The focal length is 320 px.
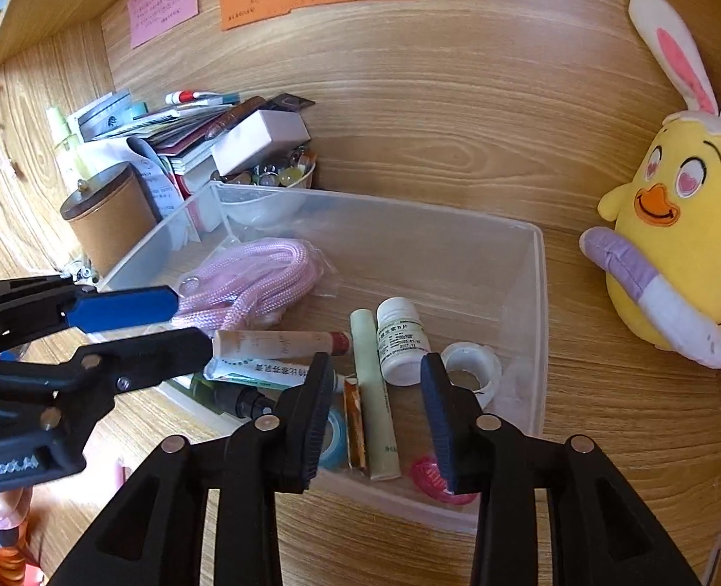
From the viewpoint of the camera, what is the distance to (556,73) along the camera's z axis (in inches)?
6.95

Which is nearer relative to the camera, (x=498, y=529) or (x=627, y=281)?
(x=498, y=529)

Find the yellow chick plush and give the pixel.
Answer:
(688, 232)

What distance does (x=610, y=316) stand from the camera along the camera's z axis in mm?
198

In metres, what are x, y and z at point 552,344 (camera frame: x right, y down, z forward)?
(0.134, 0.037, 0.192)

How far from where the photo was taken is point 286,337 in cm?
17.4

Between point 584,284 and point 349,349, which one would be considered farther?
point 584,284

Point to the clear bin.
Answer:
(524, 273)

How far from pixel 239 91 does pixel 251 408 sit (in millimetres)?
328

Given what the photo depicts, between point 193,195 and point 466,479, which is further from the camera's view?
point 193,195

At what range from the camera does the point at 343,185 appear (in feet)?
1.09

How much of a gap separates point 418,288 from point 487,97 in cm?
17.8

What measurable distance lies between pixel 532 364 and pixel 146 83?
21.04 inches

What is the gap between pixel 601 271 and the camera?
232 mm

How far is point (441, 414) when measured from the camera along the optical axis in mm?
85

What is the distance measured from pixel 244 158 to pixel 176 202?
9.8 centimetres

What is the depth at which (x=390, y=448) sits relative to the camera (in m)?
0.14

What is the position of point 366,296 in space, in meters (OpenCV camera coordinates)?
(0.005, 0.003, 0.239)

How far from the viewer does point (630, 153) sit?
188 millimetres
